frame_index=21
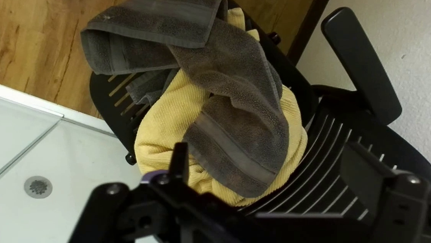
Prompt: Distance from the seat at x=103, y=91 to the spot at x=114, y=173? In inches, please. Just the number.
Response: 15.1

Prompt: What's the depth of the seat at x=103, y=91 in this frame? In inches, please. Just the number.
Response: 26.4

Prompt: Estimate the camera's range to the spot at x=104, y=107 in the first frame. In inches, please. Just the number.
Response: 26.9

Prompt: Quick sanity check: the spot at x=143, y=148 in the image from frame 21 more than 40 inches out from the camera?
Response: Nope

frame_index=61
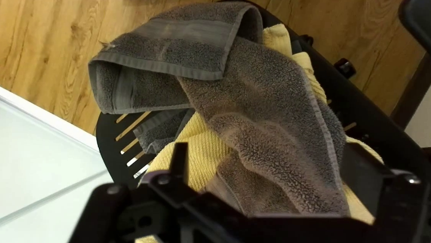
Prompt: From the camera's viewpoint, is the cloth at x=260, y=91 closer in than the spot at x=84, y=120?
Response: Yep

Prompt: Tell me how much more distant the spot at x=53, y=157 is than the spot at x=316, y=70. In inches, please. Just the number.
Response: 21.5

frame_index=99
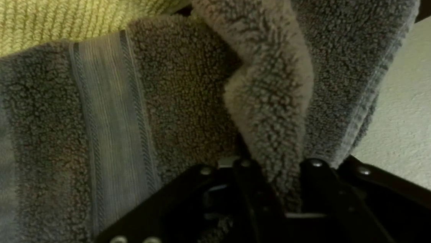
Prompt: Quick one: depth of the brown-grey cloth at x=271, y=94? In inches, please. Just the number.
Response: 5.2

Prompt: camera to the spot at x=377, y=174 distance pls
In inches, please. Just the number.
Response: 4.6

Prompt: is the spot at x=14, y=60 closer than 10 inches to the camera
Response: Yep

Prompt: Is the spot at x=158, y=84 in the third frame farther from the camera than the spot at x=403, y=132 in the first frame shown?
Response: Nope

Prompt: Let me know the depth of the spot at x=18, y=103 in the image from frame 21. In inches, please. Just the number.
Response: 43.9

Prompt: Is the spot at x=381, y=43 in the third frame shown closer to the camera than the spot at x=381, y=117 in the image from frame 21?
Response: Yep

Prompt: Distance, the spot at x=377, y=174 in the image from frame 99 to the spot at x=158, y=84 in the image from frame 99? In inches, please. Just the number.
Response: 5.0

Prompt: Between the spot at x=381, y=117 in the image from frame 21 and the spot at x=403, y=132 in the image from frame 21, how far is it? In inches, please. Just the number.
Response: 4.0

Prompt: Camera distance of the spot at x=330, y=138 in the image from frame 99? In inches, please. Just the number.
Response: 7.2

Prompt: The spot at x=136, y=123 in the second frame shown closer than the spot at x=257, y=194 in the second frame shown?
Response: Nope

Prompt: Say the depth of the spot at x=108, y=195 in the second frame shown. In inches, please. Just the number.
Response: 4.1

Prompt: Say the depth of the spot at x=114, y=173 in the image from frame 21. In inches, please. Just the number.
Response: 37.5

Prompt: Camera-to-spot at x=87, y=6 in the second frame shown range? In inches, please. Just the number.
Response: 43.4

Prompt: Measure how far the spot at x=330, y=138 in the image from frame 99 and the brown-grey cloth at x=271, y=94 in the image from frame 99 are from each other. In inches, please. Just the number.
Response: 2.8

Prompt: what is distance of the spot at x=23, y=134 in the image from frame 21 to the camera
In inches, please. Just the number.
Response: 36.7

